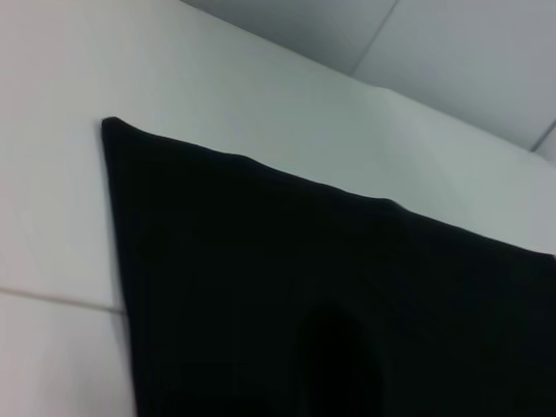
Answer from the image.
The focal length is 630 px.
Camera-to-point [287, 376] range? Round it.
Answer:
Depth: 33 centimeters.
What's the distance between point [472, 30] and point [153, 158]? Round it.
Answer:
I get 66 centimeters.
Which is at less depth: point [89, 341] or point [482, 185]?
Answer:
Point [89, 341], it seems.
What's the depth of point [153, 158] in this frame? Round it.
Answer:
That's 44 centimeters.
